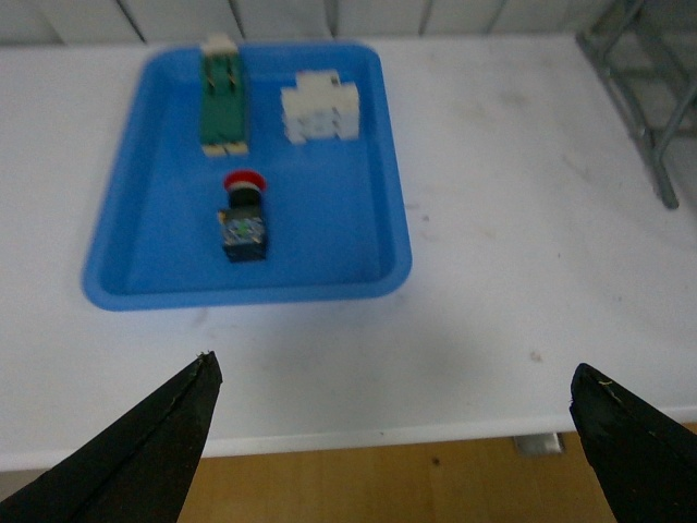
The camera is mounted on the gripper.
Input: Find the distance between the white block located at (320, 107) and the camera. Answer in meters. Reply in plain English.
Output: The camera is separated from the white block located at (320, 107) by 0.412 meters.
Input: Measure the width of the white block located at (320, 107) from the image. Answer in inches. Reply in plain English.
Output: The real-world width of the white block located at (320, 107) is close to 2.9 inches.
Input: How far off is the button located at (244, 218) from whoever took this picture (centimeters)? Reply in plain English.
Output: From the lens, the button located at (244, 218) is about 34.8 centimeters away.
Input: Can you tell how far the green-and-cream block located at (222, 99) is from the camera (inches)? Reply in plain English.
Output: Relative to the camera, the green-and-cream block located at (222, 99) sits at a depth of 16.7 inches.
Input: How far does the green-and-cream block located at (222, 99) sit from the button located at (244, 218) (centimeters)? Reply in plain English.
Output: The button located at (244, 218) and the green-and-cream block located at (222, 99) sit about 15.2 centimeters from each other.
